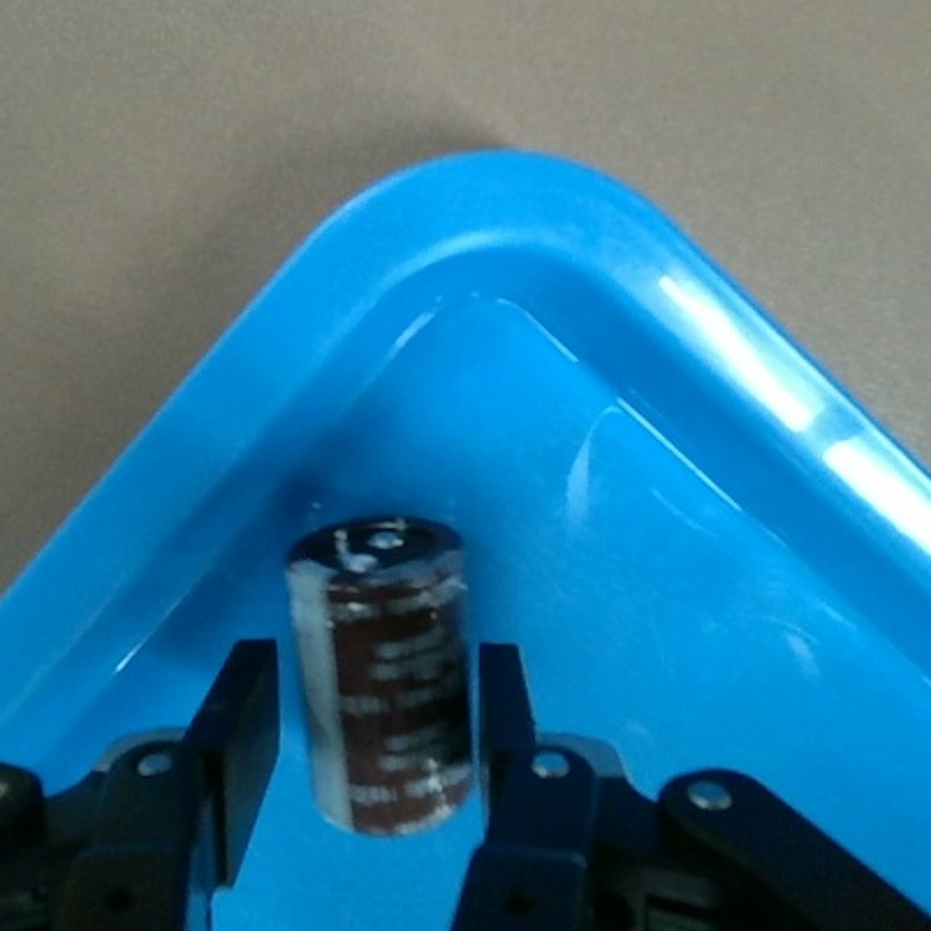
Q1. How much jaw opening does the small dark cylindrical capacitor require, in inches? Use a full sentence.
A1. To fit around the small dark cylindrical capacitor, the fingers should spread 1.1 inches.

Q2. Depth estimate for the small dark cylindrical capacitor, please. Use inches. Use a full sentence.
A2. By my estimate, the small dark cylindrical capacitor is 5.5 inches from the camera.

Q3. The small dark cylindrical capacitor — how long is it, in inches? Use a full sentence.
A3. Physically, the small dark cylindrical capacitor is about 2.0 inches in length.

